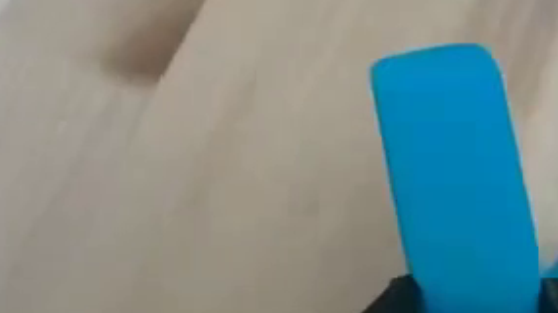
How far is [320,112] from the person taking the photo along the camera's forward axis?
6.78 inches

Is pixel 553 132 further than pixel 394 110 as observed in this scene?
Yes

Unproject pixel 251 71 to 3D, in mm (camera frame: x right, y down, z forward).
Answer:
(-6, -23, 179)

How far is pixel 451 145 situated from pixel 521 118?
0.236 ft

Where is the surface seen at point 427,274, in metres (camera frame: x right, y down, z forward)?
(0.024, 0.019, 0.100)

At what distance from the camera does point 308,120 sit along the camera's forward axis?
6.78 inches

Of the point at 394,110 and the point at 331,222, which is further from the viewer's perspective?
the point at 331,222

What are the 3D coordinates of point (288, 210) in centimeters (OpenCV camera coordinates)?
(0.3, 1.4, 16.6)

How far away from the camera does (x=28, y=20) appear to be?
192 millimetres

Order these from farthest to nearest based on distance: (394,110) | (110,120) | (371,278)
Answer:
1. (110,120)
2. (371,278)
3. (394,110)

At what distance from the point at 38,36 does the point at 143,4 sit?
0.029m

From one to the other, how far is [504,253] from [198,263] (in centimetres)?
8.9

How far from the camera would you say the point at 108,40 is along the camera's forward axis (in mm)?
187

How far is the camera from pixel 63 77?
18.6 cm

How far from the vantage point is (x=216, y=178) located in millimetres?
171

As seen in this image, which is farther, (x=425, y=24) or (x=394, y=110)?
(x=425, y=24)

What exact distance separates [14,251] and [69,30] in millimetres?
61

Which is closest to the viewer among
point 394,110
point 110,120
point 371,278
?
point 394,110

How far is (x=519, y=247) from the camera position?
9.7cm

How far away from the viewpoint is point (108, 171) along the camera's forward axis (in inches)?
6.93

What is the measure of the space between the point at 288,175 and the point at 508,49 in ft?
0.228

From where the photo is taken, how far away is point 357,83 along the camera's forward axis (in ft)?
0.568

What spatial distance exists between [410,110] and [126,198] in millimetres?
93
